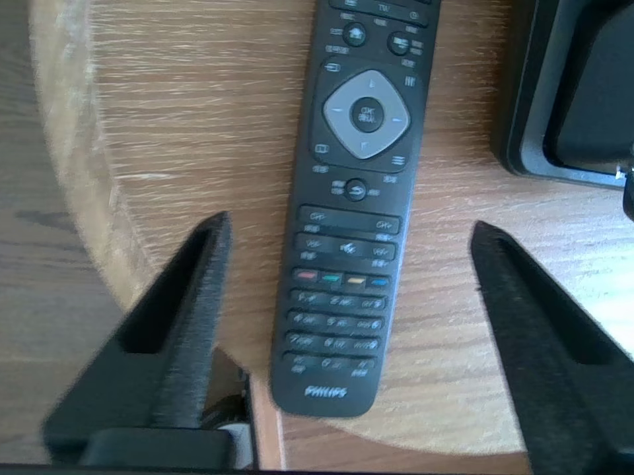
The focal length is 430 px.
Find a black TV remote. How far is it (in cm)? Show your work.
Position in the image: (362, 109)
Endpoints: (290, 196), (409, 212)
Size in the image = √((409 − 290)² + (212 − 196)²) = 120 px
True size ≈ 5.0 cm
Distance from the camera = focal length × true size ÷ size in the image = 430 × 5.0 ÷ 120 = 17.9 cm
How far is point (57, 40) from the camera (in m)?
0.173
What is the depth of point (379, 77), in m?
0.171
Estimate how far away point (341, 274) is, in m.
0.182
